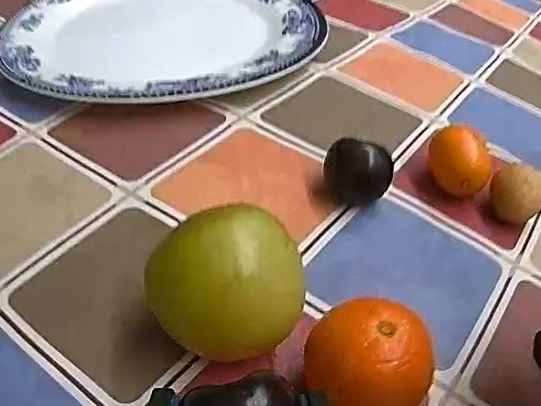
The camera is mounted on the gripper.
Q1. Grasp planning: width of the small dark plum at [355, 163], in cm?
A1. For the small dark plum at [355, 163], the width is 2.9 centimeters.

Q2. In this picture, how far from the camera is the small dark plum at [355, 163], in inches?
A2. From the lens, the small dark plum at [355, 163] is about 8.2 inches away.

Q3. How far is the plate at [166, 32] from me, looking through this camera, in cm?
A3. The depth of the plate at [166, 32] is 31.4 centimeters.

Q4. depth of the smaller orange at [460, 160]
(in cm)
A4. Relative to the camera, the smaller orange at [460, 160] sits at a depth of 21.4 centimeters.

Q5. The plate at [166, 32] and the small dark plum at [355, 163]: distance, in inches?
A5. From the plate at [166, 32] to the small dark plum at [355, 163] it is 7.1 inches.

